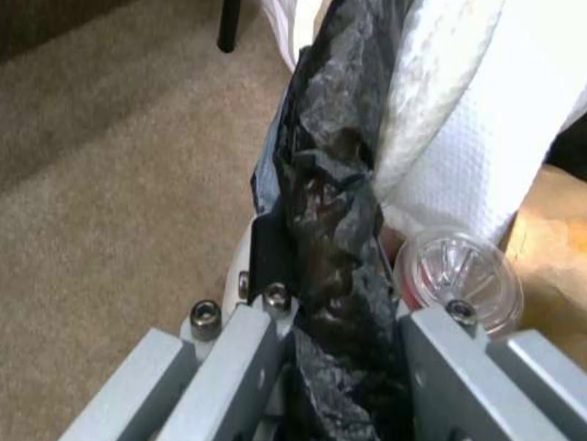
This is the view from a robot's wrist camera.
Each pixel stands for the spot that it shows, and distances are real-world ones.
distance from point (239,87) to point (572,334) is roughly 43.1 cm
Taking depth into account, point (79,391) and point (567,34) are 39.9 cm apart.
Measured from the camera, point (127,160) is 41.1 cm away.
